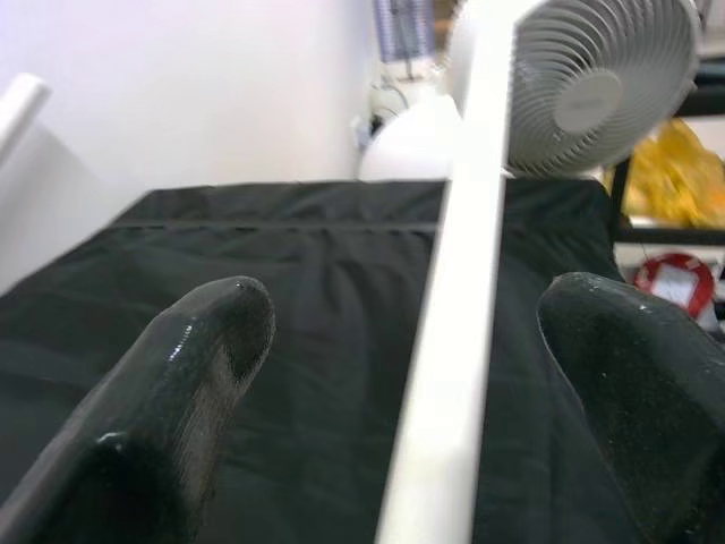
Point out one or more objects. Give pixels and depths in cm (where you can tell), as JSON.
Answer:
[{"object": "leg", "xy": [453, 295]}, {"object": "white fan", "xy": [600, 92], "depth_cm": 49.6}]

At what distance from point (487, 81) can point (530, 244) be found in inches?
6.89

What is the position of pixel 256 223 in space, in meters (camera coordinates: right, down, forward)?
(-0.132, -0.052, 0.536)

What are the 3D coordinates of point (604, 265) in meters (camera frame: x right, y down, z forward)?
(0.215, -0.002, 0.414)

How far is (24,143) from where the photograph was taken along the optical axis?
49.8 centimetres

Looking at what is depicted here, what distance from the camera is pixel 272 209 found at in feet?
1.839

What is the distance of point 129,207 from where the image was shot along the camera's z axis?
625 millimetres

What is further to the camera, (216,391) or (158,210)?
(158,210)

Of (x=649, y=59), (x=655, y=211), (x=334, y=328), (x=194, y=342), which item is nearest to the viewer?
(x=194, y=342)

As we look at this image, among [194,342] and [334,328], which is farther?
[334,328]

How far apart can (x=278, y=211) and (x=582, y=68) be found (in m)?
0.373

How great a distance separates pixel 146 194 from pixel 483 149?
53.3cm

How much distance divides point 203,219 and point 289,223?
0.120 meters

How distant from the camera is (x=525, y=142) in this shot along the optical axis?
56.9 centimetres

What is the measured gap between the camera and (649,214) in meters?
0.958

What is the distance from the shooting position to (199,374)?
0.065 metres

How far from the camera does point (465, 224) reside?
0.274 metres

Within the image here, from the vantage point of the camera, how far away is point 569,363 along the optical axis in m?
0.093
